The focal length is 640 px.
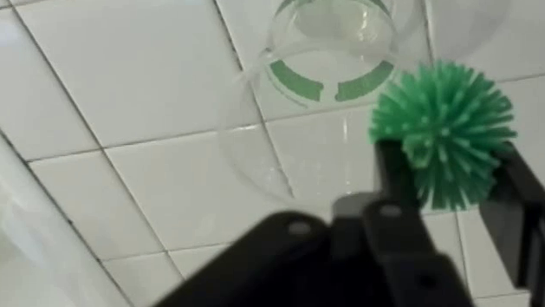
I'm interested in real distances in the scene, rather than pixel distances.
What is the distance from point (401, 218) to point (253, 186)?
0.326 m

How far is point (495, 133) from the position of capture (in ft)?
0.528

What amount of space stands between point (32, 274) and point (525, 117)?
1.847ft

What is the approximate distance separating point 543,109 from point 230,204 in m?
0.223

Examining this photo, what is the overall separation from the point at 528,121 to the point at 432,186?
256 millimetres

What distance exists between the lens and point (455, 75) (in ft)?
0.549

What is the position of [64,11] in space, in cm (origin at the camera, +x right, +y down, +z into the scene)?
(-11.6, -8.0, 36.4)

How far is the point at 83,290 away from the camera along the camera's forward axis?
540mm

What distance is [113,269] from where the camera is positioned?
52.7 cm

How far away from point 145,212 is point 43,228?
3.07 inches

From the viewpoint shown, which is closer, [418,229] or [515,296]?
[418,229]

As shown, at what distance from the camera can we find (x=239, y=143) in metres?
0.421

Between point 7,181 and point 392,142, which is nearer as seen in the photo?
point 392,142

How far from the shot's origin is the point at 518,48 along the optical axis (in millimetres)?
351

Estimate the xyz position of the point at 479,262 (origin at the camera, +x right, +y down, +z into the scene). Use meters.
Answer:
(0.161, 0.084, 0.487)

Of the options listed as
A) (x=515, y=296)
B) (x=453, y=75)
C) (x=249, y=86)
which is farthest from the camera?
(x=515, y=296)

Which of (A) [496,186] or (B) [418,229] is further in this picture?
(A) [496,186]

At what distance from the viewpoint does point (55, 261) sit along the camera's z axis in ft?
1.680

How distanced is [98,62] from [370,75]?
16.2 cm

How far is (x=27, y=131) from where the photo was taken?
0.431 metres

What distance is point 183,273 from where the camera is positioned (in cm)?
52.5

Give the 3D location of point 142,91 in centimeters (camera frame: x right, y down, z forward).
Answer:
(-7.9, -3.9, 39.9)

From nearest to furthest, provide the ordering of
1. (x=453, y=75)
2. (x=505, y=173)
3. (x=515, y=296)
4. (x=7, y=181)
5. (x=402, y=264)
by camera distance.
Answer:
1. (x=402, y=264)
2. (x=505, y=173)
3. (x=453, y=75)
4. (x=7, y=181)
5. (x=515, y=296)
